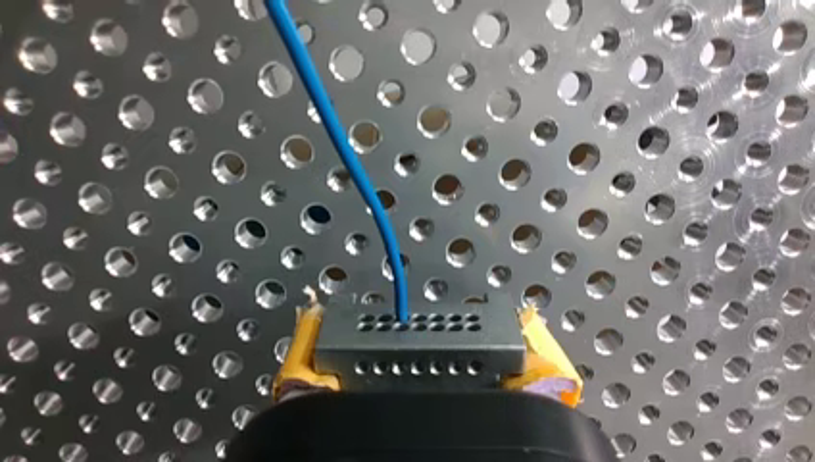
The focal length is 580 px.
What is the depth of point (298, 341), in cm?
12.3
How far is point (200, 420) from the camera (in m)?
0.191
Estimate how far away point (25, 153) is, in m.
0.164
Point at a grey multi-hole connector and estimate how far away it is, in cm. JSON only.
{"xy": [450, 351], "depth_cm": 11.3}
